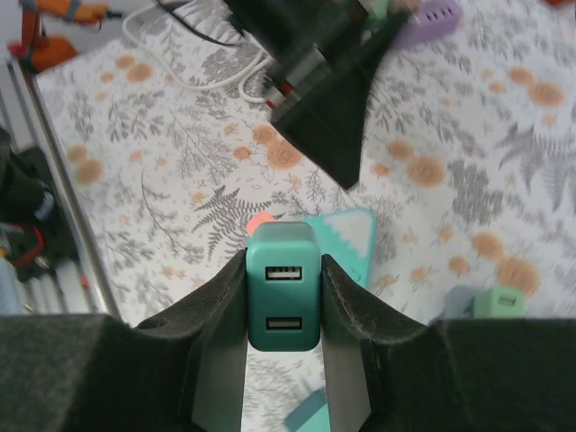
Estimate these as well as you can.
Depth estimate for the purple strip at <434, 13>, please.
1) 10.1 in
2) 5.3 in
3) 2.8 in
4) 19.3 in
4
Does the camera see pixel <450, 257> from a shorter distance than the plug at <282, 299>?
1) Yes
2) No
2
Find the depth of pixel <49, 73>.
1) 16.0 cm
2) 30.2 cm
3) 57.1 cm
3
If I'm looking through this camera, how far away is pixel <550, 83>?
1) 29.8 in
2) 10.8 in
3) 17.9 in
3
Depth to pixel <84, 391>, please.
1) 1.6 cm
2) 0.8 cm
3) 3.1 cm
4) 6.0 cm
3
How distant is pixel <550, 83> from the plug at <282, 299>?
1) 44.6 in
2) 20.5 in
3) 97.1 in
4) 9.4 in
2
